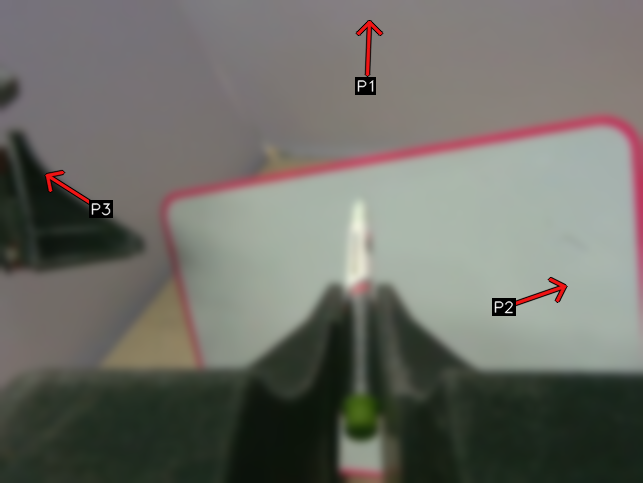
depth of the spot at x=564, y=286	31 cm.
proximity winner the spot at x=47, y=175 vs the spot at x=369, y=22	The spot at x=47, y=175.
